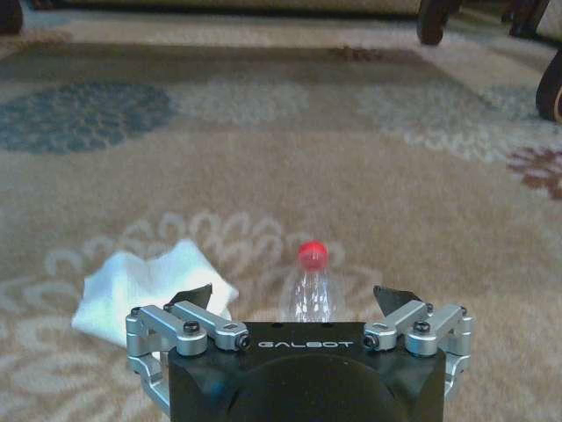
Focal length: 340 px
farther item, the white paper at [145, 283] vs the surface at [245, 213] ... surface at [245, 213]
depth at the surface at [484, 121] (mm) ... 759
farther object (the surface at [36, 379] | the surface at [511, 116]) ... surface at [511, 116]
